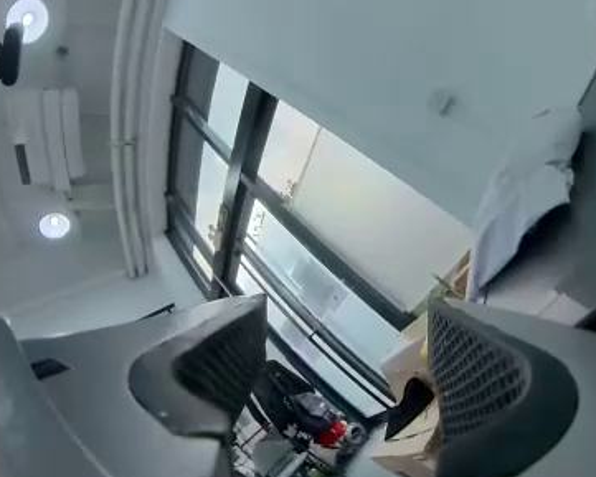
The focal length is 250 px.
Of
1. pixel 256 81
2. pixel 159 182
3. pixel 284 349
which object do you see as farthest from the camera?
pixel 159 182

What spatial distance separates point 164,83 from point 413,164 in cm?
346.5

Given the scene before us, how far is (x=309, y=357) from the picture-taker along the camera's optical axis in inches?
108.49

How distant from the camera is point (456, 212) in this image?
2.987 feet

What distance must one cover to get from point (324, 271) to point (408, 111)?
1.455 m

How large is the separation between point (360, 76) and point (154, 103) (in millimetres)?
3237

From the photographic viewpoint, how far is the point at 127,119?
306.0 cm

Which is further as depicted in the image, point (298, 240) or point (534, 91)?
point (298, 240)

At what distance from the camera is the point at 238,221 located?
2690mm

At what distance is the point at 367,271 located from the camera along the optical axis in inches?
71.17

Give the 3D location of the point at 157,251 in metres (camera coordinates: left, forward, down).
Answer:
(2.660, 4.680, 0.325)

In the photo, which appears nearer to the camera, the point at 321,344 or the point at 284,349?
the point at 321,344

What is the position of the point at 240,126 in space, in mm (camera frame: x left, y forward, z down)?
(539, 2068, -964)

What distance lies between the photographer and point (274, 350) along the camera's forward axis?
3.176 metres

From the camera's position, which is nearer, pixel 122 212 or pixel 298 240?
pixel 298 240

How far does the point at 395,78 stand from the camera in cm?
86.1

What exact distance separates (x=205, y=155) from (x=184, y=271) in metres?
2.507

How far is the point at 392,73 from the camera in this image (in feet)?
2.825

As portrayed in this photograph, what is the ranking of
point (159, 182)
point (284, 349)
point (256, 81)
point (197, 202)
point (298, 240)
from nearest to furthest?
point (256, 81) < point (298, 240) < point (284, 349) < point (197, 202) < point (159, 182)

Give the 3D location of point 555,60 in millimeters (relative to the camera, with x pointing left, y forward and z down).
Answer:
(-868, 424, -567)

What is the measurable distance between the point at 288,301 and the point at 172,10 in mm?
3421

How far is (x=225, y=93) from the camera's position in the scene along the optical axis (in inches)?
88.67

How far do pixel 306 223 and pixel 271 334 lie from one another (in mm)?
1650
